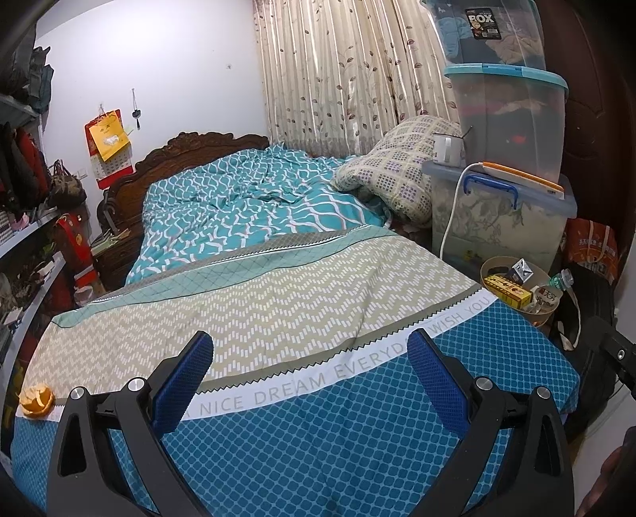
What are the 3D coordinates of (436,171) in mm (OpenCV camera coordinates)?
(339, -258, 564)

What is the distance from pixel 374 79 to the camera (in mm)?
1144

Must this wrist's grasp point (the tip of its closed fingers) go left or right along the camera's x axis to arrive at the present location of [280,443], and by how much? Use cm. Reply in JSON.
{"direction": "left", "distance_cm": 3.5}

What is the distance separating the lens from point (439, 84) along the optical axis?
34.37 inches

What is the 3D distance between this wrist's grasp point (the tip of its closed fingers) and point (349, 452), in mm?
181

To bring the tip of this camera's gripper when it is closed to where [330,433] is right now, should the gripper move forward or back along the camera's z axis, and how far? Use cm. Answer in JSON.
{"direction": "forward", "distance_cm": 9.4}

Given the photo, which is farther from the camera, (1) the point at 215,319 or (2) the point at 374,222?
(2) the point at 374,222

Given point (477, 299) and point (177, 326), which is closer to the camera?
point (477, 299)

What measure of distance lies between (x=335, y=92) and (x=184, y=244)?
57.00 inches

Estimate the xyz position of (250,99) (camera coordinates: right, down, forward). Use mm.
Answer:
(-632, -1716, 2023)

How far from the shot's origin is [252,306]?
45.8 cm

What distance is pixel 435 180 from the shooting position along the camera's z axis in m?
0.611

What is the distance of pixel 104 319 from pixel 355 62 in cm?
184.7

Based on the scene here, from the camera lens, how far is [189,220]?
1111 millimetres

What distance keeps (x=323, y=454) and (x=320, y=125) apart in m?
2.001

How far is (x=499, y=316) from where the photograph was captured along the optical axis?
31.6 cm

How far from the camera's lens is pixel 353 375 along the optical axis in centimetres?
29.3

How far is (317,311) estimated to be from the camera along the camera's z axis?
16.58 inches

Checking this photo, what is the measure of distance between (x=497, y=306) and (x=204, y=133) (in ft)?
8.079

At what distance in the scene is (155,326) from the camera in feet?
1.400

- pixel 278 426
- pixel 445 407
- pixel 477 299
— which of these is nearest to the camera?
pixel 445 407

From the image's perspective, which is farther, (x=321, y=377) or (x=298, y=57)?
(x=298, y=57)

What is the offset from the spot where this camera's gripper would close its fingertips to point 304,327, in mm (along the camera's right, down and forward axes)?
(-12, 64, 259)

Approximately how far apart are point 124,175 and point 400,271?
2.295 metres

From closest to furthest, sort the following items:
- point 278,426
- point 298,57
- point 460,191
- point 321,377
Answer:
1. point 278,426
2. point 321,377
3. point 460,191
4. point 298,57

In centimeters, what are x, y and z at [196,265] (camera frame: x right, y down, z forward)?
(-31.4, -0.3, 61.1)

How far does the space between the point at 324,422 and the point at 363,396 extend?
0.057 metres
